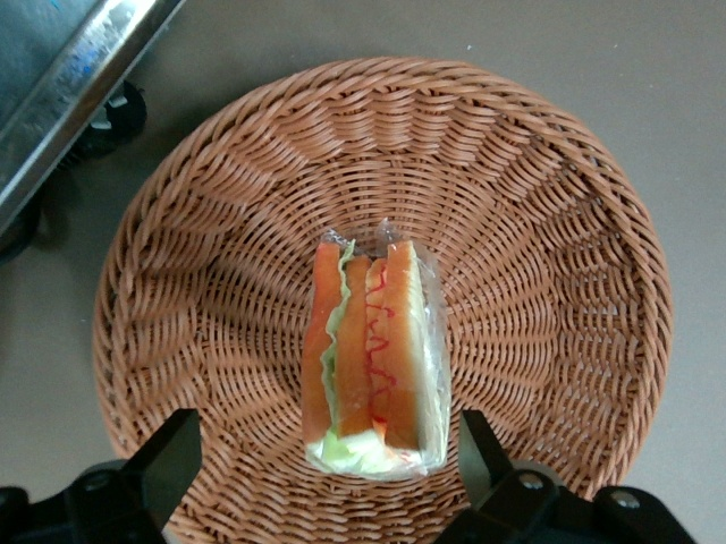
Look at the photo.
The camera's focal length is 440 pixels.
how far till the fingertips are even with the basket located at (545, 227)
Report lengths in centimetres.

10.2 centimetres

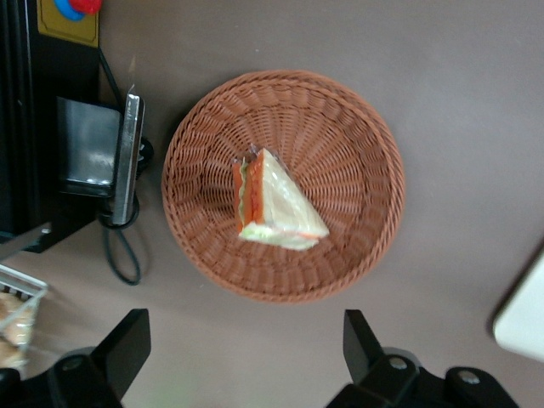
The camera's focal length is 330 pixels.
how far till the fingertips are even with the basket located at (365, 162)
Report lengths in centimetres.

26.5 centimetres

